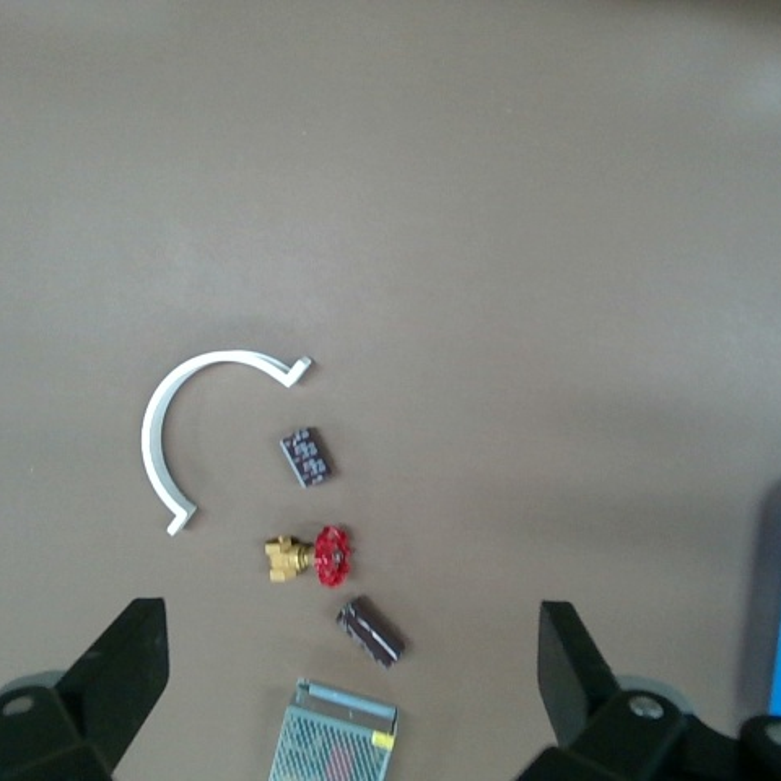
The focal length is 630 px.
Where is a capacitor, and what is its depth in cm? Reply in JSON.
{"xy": [373, 632], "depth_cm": 55.7}
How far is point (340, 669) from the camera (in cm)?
58.6
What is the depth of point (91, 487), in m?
0.591
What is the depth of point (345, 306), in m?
0.557
